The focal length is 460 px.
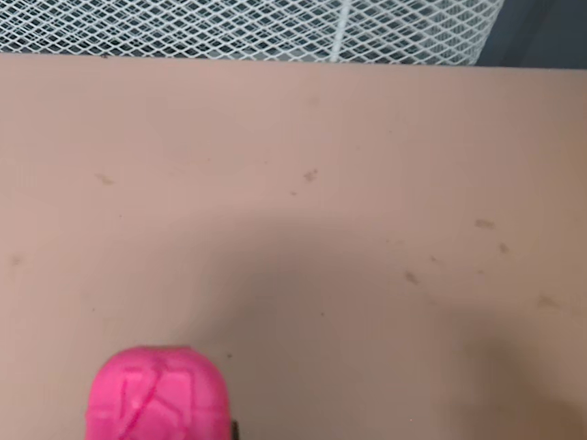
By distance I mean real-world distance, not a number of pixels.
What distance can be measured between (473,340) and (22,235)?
135mm

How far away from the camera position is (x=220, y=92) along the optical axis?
7.46 inches

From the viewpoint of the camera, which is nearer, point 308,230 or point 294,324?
point 294,324

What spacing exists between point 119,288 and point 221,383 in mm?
65

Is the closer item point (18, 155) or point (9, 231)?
point (9, 231)

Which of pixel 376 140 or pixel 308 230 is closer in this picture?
pixel 308 230

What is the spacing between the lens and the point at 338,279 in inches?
5.61

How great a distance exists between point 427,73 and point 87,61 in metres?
0.145

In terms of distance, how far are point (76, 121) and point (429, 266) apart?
0.135 m

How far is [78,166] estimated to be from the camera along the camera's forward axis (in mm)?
155

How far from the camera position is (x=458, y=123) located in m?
0.192

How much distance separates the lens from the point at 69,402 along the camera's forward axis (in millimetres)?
106

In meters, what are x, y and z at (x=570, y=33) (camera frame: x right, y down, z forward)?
(0.166, -0.110, 0.356)

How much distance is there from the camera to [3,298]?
0.393 feet

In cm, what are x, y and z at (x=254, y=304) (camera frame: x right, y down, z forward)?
(-1.2, 2.3, 13.3)

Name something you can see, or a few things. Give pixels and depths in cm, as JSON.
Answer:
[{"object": "glossy round-drummed green truck", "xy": [153, 426], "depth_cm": 6.8}]

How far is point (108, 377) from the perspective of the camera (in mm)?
72

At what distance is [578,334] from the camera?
143 mm
